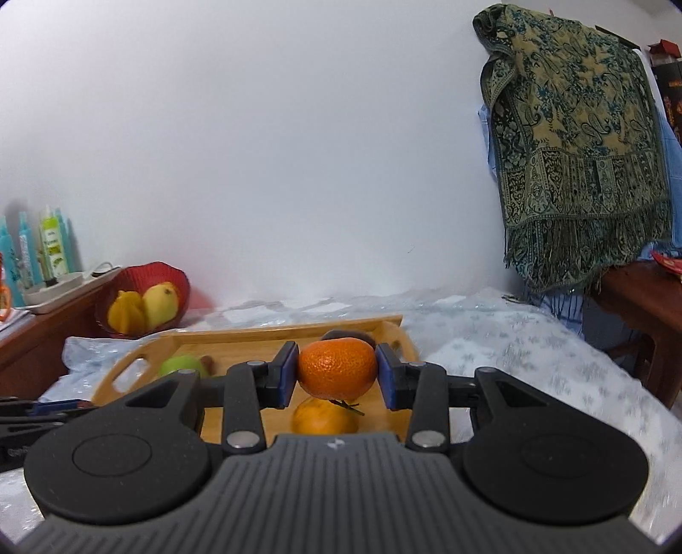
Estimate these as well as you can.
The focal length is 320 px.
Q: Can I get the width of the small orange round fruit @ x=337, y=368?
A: Looks like 3.0 centimetres.
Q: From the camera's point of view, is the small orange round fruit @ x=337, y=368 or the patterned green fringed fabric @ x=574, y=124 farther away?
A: The patterned green fringed fabric sits farther back.
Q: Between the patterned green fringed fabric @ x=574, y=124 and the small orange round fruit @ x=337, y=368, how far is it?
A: Roughly 74.1 centimetres.
